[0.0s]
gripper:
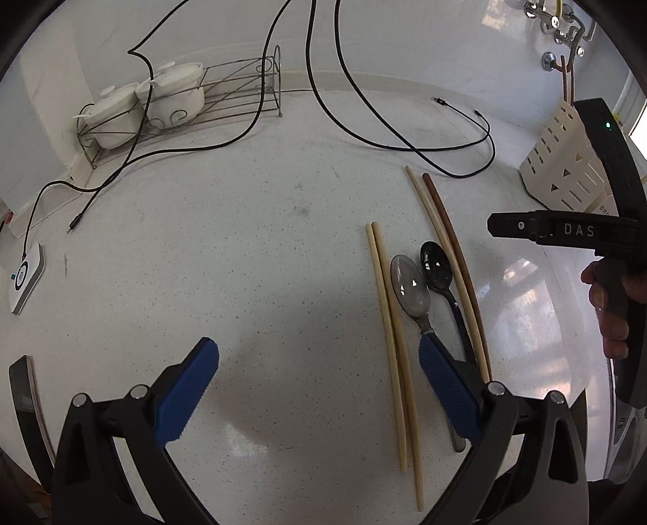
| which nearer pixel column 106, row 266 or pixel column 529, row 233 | Pixel column 529, row 233 |
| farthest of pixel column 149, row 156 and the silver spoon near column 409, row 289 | Pixel column 149, row 156 |
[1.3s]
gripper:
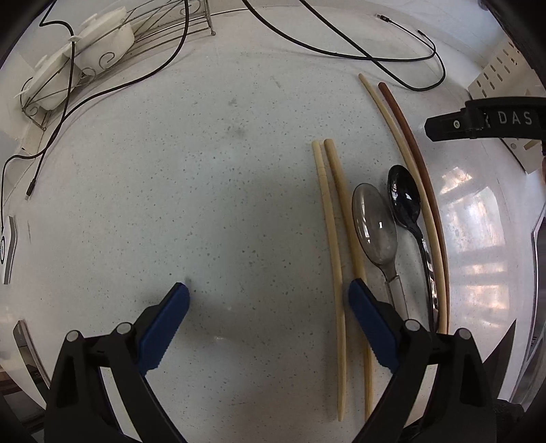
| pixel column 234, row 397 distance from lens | 10 cm |
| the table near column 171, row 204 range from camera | 13 cm |
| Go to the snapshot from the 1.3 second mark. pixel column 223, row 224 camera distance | 12 cm |
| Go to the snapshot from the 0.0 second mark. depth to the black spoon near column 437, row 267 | 19 cm |
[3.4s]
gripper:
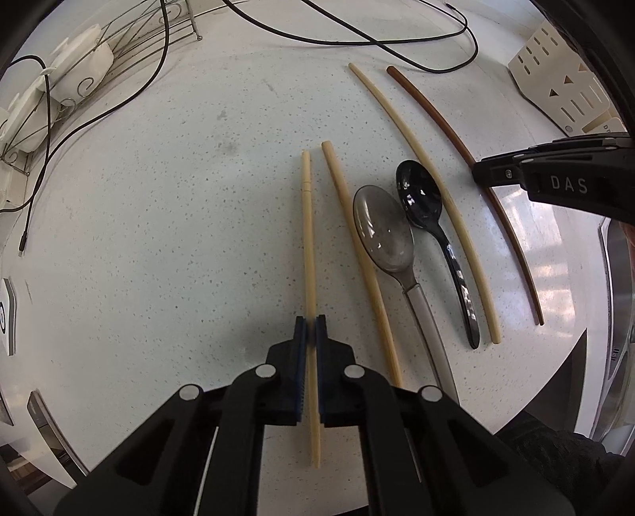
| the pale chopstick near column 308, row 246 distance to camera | 13 cm |
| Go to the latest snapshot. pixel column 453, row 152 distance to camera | 15 cm |
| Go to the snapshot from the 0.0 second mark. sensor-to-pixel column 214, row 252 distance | 19 cm |
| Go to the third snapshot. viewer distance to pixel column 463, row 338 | 13 cm |
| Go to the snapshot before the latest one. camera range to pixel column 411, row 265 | 12 cm |
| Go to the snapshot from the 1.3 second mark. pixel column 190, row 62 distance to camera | 16 cm |
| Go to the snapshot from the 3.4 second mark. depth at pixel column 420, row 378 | 13 cm |
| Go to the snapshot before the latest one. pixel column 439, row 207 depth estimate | 13 cm |
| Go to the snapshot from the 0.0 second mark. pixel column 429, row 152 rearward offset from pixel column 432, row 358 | 18 cm |
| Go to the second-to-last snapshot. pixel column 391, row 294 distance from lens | 11 cm |
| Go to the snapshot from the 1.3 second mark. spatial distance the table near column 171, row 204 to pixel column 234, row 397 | 13 cm |
